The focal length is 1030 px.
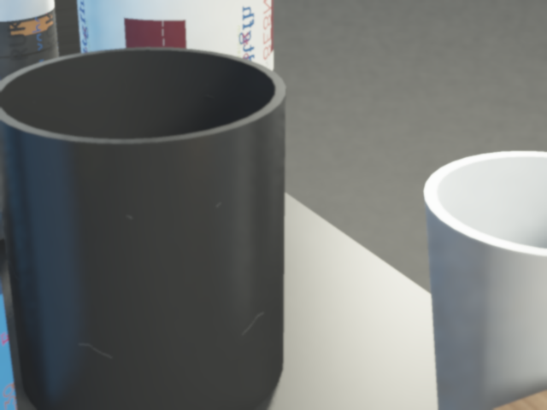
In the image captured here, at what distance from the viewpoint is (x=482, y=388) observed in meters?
0.271

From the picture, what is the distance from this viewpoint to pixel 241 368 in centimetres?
31.3

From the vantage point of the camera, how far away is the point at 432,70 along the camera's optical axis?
2.637 meters

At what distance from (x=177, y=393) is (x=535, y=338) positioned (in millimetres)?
107

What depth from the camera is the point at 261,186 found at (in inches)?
11.64

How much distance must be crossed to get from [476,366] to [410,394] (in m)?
0.067

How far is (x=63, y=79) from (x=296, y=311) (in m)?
0.118

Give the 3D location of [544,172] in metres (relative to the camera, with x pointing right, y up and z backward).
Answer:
(0.078, 0.009, -0.298)

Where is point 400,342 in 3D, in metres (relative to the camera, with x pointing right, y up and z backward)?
(0.044, -0.048, -0.359)

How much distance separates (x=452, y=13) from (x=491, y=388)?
9.823ft

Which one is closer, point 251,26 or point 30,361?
point 30,361

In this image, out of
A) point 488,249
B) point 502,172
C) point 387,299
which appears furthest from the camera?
point 387,299

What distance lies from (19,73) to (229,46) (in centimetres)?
8.9

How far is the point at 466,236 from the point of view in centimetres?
25.2

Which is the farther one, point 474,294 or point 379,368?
point 379,368

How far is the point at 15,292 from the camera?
31.3 cm

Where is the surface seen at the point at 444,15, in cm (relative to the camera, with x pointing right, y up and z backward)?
(51.8, 57.2, -312.6)

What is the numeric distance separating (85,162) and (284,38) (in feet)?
8.741

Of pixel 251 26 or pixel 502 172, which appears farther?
pixel 251 26

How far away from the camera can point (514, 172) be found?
0.298 m

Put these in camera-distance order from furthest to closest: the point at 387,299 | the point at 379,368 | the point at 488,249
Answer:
the point at 387,299 → the point at 379,368 → the point at 488,249

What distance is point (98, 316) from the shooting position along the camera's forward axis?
0.959ft

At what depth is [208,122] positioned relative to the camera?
352 mm
